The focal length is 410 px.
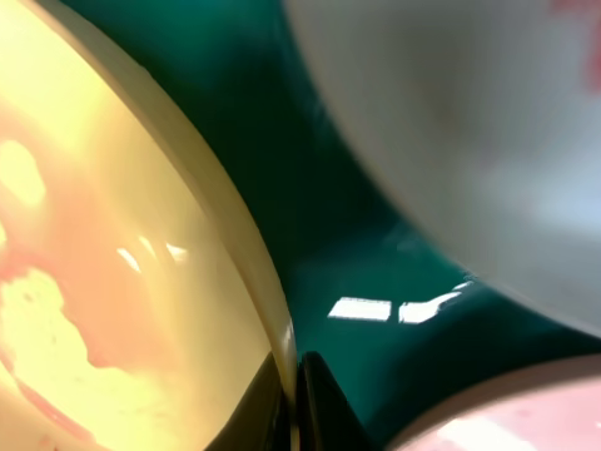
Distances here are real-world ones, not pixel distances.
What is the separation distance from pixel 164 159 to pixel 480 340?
9.5cm

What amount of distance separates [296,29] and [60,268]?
9.4 centimetres

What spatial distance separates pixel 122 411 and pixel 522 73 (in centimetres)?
14.0

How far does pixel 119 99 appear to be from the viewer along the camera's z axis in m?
0.098

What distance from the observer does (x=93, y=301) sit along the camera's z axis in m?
0.118

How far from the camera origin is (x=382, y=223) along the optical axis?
103mm

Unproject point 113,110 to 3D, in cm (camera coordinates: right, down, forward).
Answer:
(-4.7, -2.9, 10.0)

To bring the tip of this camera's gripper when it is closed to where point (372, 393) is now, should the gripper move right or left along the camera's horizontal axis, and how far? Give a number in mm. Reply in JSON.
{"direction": "right", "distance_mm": 24}

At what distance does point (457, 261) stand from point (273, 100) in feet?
0.196

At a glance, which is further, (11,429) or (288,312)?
(11,429)

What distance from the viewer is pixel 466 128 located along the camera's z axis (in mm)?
88

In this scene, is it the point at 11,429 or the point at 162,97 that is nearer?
the point at 162,97

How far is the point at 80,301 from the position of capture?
119 mm

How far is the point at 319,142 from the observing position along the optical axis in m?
0.098

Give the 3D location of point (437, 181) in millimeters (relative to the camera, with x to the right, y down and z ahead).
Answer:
(32, -10, 95)

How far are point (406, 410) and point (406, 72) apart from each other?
0.099m

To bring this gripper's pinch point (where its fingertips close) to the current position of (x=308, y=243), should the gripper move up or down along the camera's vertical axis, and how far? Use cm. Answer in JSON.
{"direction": "up", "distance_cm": 3.0}

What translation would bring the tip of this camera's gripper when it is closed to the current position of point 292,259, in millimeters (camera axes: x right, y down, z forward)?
(0, -25, 19)

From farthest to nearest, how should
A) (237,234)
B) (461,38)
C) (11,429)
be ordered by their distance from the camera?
(11,429), (237,234), (461,38)

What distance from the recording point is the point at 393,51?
86mm

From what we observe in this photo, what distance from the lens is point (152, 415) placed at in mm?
121

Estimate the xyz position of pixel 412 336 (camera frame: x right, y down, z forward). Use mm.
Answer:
(32, 31, 115)

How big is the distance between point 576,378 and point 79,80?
0.142 m

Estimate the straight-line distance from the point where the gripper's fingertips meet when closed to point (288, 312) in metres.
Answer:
0.024

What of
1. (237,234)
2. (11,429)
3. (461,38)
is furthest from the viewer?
(11,429)

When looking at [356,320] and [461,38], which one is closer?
[461,38]

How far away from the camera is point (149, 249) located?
0.109 m
